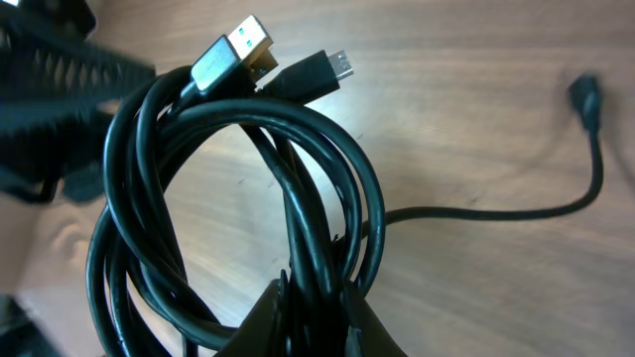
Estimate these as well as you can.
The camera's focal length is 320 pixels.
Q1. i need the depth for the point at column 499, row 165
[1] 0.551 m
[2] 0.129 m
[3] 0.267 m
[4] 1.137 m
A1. [3]

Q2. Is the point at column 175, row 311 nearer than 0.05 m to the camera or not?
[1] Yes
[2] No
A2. [2]

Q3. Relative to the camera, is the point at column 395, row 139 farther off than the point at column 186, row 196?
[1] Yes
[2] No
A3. [2]

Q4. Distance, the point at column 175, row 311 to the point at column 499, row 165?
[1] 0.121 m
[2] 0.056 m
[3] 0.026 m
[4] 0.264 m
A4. [4]

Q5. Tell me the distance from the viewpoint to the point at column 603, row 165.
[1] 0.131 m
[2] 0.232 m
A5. [2]

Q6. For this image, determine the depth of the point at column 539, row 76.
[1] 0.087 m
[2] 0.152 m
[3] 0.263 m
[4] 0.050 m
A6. [3]

